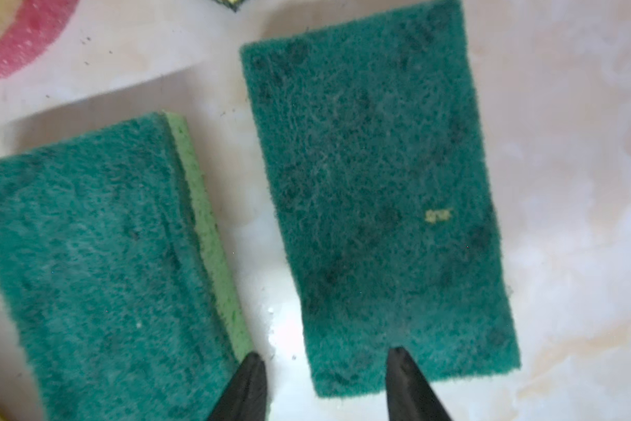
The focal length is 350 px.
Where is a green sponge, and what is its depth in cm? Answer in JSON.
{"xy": [361, 90], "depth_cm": 10.2}
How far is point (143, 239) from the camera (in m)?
0.114
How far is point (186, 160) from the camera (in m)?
0.122
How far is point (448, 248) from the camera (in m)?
0.105
